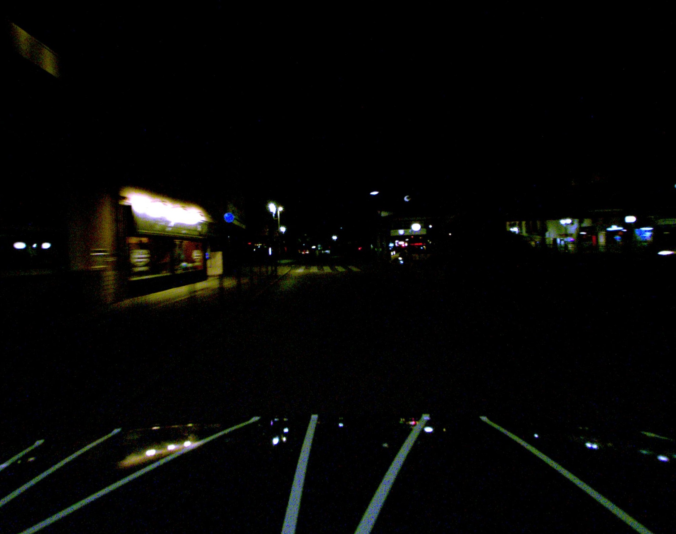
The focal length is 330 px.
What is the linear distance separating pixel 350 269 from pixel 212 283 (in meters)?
11.8

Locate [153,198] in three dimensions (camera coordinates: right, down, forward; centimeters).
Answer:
(-686, -252, 1155)

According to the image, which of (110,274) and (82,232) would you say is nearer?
(82,232)

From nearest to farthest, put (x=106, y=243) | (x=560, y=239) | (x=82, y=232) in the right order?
1. (x=82, y=232)
2. (x=106, y=243)
3. (x=560, y=239)

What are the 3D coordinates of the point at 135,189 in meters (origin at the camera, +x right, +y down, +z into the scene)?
(-6.79, -2.58, 10.40)

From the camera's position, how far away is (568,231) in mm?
46652

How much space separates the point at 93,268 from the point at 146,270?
4477 millimetres

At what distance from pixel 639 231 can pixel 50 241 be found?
5383cm

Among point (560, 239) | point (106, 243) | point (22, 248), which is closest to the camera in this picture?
point (22, 248)

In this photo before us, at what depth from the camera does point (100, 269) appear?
29.1 ft

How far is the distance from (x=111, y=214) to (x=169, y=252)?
3595mm

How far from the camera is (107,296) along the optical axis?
914 cm

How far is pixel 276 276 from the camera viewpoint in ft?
62.0

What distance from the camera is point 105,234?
9.09 meters

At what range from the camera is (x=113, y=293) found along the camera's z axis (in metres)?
9.40

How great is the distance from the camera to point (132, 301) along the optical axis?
10.3 meters

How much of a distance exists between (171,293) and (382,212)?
1516 cm

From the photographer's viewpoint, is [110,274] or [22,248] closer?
[22,248]

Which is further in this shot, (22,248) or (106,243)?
(106,243)

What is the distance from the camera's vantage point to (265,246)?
58.0 m

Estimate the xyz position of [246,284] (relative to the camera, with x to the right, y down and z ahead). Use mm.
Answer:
(-4331, 807, 15097)

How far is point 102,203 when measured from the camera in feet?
29.2

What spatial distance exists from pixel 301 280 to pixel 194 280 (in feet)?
17.2
